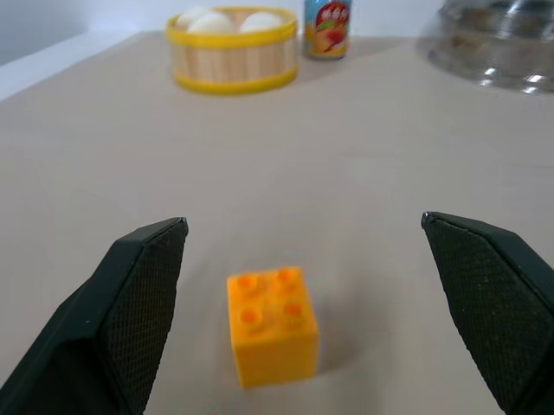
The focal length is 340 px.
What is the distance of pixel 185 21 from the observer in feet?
1.373

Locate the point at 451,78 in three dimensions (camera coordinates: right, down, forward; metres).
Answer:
(0.223, -0.166, 0.438)

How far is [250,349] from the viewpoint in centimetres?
12.5

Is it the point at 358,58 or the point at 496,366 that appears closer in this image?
the point at 496,366

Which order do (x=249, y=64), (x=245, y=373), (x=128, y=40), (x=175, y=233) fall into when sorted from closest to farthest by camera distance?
1. (x=175, y=233)
2. (x=245, y=373)
3. (x=249, y=64)
4. (x=128, y=40)

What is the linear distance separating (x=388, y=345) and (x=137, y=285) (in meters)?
0.124

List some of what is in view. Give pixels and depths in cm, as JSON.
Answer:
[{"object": "yellow cube", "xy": [273, 326], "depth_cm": 12.7}]

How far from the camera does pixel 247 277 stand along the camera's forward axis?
0.140 metres

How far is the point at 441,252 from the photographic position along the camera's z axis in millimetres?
93

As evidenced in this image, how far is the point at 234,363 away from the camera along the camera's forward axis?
148mm

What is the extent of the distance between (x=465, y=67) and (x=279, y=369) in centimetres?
43.6

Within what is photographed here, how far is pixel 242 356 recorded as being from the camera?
127 millimetres

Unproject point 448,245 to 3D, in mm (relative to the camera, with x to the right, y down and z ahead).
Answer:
(45, 10, 89)

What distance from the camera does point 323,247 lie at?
203 mm

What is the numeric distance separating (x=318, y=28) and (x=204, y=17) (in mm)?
157

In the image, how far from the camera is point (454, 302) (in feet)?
0.282

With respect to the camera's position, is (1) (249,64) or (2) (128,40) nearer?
(1) (249,64)

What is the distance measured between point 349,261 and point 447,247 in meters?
0.105
